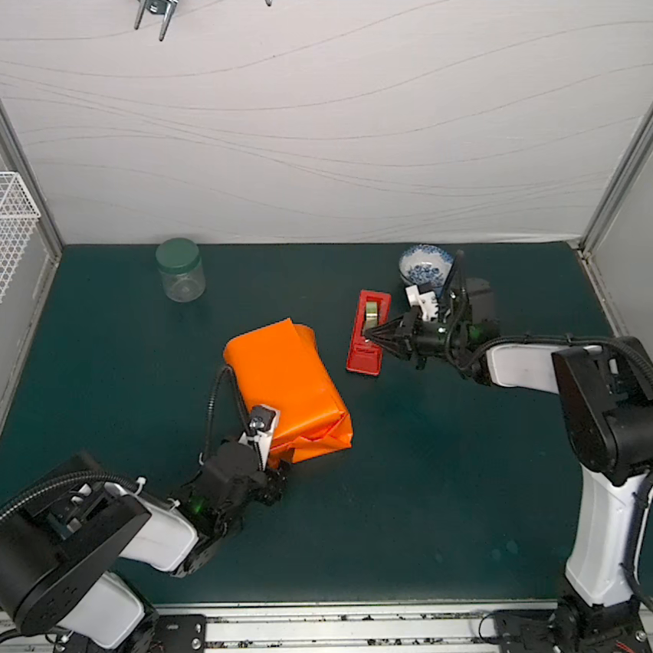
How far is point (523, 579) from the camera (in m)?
0.80
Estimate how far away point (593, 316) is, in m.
1.14
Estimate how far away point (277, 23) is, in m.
0.90
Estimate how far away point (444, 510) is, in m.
0.88
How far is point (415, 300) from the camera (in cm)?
97.3
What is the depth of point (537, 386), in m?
0.67
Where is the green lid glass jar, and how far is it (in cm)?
(179, 260), 107.7 cm
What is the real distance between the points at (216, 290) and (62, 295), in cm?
33.0
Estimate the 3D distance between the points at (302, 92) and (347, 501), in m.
0.70
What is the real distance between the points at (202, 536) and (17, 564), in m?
0.25
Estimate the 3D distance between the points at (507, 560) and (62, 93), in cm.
106.0
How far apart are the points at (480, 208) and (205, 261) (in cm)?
60.5
